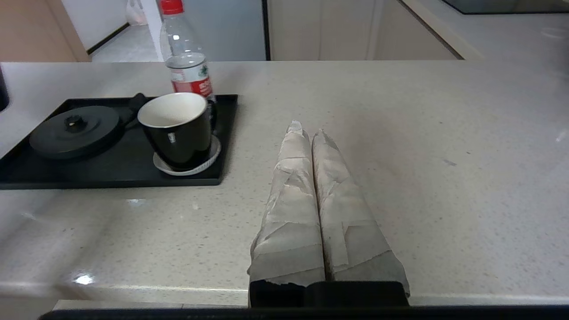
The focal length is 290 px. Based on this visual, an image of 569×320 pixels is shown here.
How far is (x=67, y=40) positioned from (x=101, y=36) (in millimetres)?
714

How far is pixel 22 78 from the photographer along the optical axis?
0.633 meters

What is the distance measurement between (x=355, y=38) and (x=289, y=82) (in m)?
1.479

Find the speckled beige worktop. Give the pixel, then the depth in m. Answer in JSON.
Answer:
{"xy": [400, 146], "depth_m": 0.470}

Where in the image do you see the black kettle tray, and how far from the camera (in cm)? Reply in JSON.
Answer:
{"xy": [111, 170], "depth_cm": 43.2}

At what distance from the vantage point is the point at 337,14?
176.5 cm

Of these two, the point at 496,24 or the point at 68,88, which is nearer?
the point at 68,88

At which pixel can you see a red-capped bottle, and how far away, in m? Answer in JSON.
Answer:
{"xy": [184, 58], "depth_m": 0.454}

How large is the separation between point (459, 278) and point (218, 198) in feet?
1.015

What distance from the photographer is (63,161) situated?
1.473ft

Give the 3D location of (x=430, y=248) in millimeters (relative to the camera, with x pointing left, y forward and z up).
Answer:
(-177, 343, -106)

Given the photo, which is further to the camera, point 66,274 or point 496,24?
point 496,24

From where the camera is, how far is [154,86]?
0.620m

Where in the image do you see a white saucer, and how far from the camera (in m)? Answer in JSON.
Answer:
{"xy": [209, 160], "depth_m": 0.432}

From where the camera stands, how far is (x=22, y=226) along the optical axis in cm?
36.5

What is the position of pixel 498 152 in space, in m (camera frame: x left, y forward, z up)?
(-0.351, 0.462, 0.015)

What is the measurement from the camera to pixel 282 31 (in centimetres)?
184.1

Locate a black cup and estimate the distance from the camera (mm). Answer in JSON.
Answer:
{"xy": [177, 130], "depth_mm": 373}

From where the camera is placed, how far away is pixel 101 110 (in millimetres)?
524

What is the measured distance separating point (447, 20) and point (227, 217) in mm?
987

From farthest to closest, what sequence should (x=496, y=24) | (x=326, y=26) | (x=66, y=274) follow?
(x=326, y=26)
(x=496, y=24)
(x=66, y=274)

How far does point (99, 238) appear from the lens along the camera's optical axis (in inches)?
13.86
